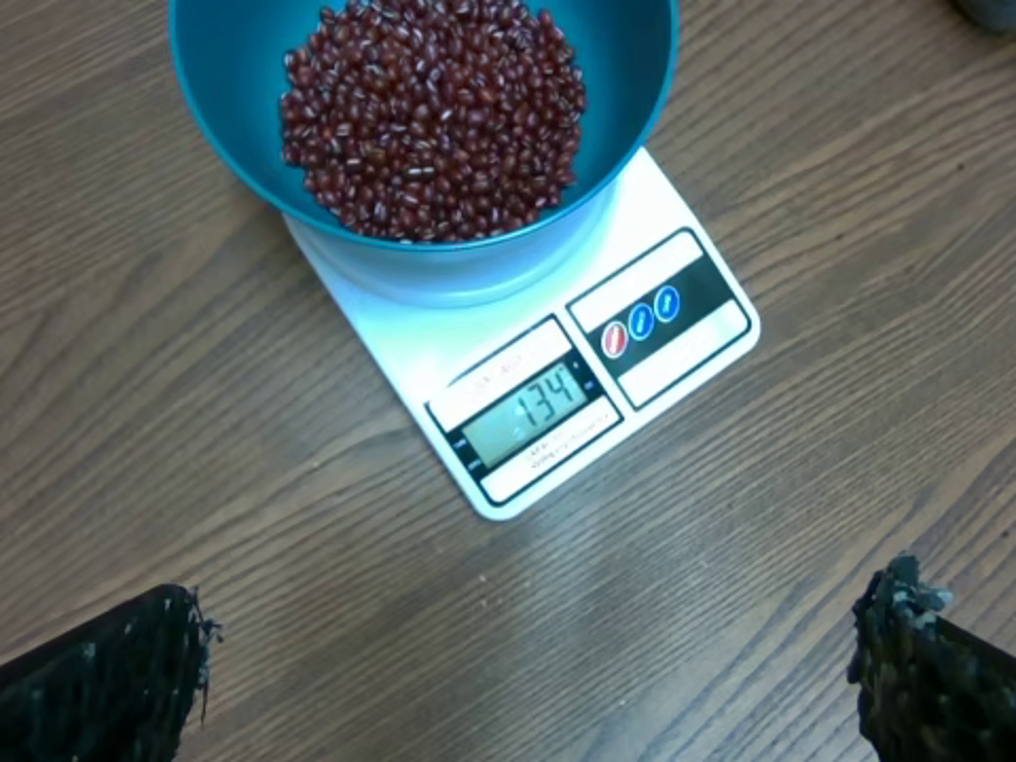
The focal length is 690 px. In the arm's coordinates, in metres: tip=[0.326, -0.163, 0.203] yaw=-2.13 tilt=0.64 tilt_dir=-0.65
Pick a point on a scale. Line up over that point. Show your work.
Scale: at (589, 360)
Spot straight below the gripper: (502, 546)
Gap right in the picture: about 0.036 m
Gap up in the picture: about 0.079 m
Picture right, in the arm's axes = (cos(yaw), sin(yaw)) = (cos(-2.13), sin(-2.13)) = (-0.531, -0.848)
Picture up, in the arm's axes = (-sin(yaw), cos(yaw)) = (0.848, -0.531)
Move = gap right * picture right + gap up * picture up = 0.036 * (-0.531, -0.848) + 0.079 * (0.848, -0.531) = (0.048, -0.072) m
Target = tip + move = (0.326, -0.163) + (0.048, -0.072) = (0.374, -0.235) m
Length of the move = sqrt(0.048^2 + (-0.072)^2) = 0.087 m
Lined up before the move (within 0.02 m)? 0.087 >= 0.02, so no
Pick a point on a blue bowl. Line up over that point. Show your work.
Blue bowl: at (248, 106)
Spot straight below the gripper: (502, 546)
Gap right in the picture: about -0.099 m
Gap up in the picture: about 0.162 m
Picture right, in the arm's axes = (cos(yaw), sin(yaw)) = (cos(-2.13), sin(-2.13)) = (-0.531, -0.848)
Picture up, in the arm's axes = (-sin(yaw), cos(yaw)) = (0.848, -0.531)
Move = gap right * picture right + gap up * picture up = -0.099 * (-0.531, -0.848) + 0.162 * (0.848, -0.531) = (0.190, -0.002) m
Target = tip + move = (0.326, -0.163) + (0.190, -0.002) = (0.516, -0.165) m
Length of the move = sqrt(0.190^2 + (-0.002)^2) = 0.190 m
Lined up before the move (within 0.02 m)? 0.190 >= 0.02, so no
